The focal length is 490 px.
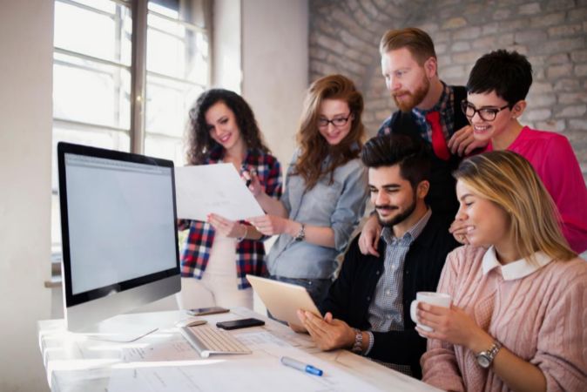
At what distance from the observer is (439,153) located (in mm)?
1815

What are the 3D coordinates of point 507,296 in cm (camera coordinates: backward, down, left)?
(-117, 24, -51)

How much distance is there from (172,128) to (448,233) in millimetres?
2148

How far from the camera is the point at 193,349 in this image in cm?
117

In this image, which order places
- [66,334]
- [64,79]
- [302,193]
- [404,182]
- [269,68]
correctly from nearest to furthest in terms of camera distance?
[66,334] → [404,182] → [302,193] → [64,79] → [269,68]

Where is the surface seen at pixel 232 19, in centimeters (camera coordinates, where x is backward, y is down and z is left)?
(-333, -119, 41)

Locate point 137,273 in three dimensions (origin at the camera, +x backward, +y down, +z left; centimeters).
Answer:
(-129, 20, 41)

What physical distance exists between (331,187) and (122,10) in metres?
1.89

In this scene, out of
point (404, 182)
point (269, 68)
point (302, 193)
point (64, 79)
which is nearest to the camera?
point (404, 182)

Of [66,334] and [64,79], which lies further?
[64,79]

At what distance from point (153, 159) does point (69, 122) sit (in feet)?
4.92

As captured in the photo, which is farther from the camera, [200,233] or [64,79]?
[64,79]

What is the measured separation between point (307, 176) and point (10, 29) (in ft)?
4.79

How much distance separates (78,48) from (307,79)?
172cm

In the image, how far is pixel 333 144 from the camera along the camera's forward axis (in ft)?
6.53

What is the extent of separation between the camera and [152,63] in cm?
310

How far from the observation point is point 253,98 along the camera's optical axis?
3.38m

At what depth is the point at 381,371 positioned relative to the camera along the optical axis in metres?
1.07

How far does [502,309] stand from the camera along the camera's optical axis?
1158 millimetres

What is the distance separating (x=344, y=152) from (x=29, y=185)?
4.64ft

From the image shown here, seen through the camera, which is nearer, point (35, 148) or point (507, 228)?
point (507, 228)

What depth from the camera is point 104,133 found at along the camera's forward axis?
285 cm

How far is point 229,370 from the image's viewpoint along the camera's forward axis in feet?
3.32
